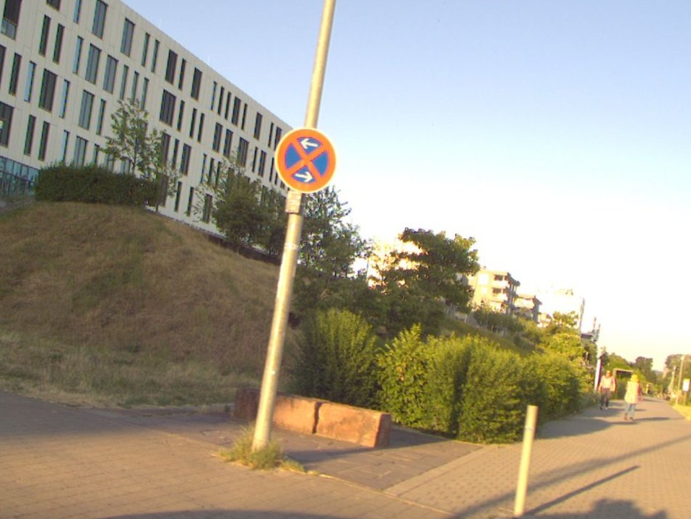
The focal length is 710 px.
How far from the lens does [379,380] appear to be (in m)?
12.9

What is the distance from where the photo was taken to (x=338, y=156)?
6891 millimetres

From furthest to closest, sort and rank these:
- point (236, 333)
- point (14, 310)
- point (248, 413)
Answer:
point (14, 310), point (236, 333), point (248, 413)

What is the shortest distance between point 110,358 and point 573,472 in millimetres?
9708

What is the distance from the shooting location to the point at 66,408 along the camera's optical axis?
25.9 ft

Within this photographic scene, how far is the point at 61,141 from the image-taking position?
51.7 meters

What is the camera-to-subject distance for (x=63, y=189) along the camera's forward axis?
31.0 metres

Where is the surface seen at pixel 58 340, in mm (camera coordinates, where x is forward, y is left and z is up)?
(18507, 7773, -2103)

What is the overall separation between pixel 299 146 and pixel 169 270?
58.1 feet

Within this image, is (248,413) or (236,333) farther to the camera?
(236,333)

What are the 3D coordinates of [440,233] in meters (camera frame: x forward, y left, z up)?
(60.21, -7.63, 2.01)

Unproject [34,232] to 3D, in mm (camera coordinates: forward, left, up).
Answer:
(27118, 12268, 1045)

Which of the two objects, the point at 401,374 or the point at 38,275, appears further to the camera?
the point at 38,275

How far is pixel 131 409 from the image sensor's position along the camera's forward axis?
339 inches

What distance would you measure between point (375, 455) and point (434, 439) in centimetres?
241

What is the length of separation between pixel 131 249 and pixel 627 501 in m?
20.7

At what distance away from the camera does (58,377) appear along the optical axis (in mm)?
10090

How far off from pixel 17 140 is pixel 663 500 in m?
48.8

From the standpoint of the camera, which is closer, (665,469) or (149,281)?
(665,469)

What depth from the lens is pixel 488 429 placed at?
11.0m

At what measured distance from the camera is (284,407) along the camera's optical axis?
926 cm

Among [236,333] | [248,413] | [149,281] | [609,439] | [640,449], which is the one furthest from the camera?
[149,281]

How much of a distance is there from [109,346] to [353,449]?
11343mm
